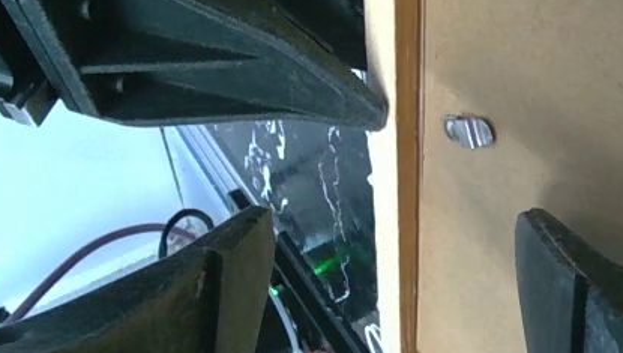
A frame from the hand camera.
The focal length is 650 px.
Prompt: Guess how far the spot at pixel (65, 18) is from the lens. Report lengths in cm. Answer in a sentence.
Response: In camera coordinates, the spot at pixel (65, 18) has a depth of 16.2 centimetres.

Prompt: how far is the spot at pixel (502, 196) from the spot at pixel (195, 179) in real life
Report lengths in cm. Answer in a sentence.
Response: Measured point to point, the spot at pixel (195, 179) and the spot at pixel (502, 196) are 51.4 centimetres apart.

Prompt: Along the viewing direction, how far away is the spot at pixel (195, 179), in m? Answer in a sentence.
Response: Seen from the camera, the spot at pixel (195, 179) lies at a depth of 0.652 metres.

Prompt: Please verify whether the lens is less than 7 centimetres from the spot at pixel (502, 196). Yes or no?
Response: no

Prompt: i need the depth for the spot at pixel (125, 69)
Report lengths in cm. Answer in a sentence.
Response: The spot at pixel (125, 69) is at a depth of 17.4 centimetres.

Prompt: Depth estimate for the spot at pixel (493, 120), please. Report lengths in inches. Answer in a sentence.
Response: The range from the camera to the spot at pixel (493, 120) is 6.1 inches.

